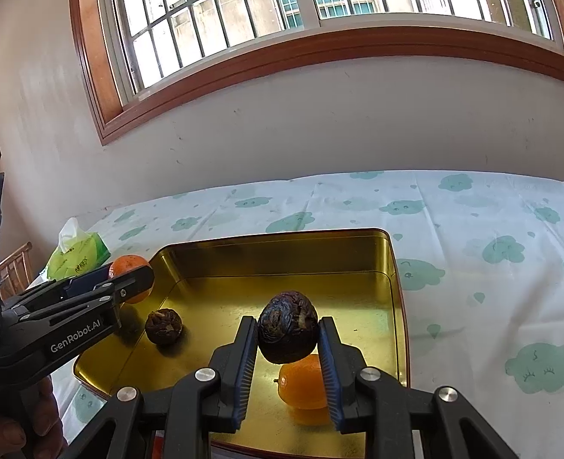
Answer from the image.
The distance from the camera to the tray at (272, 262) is 26.1 cm.
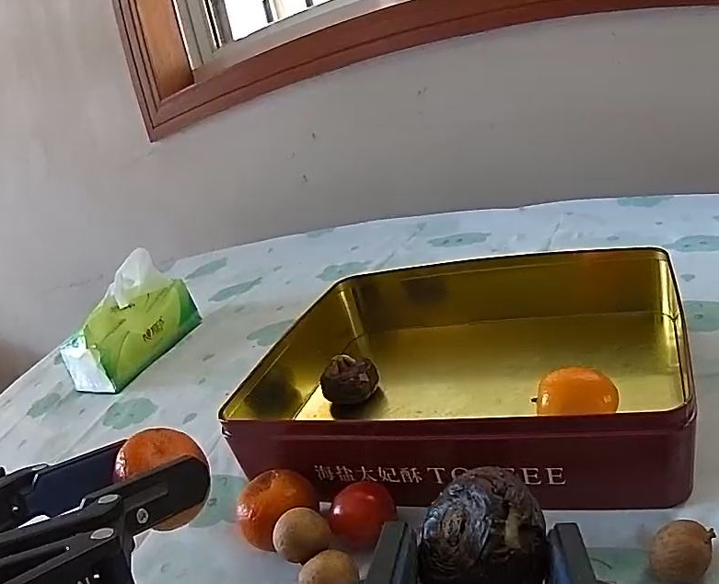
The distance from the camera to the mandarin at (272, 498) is 25.5 cm.
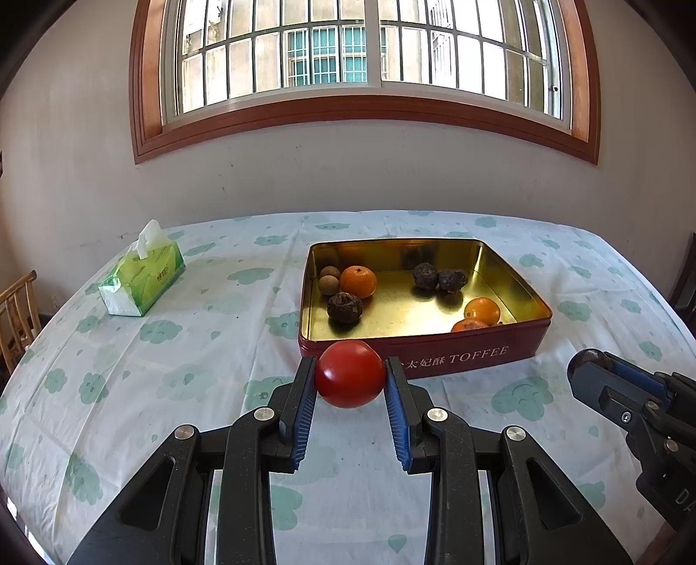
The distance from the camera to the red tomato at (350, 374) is 10.6 cm.
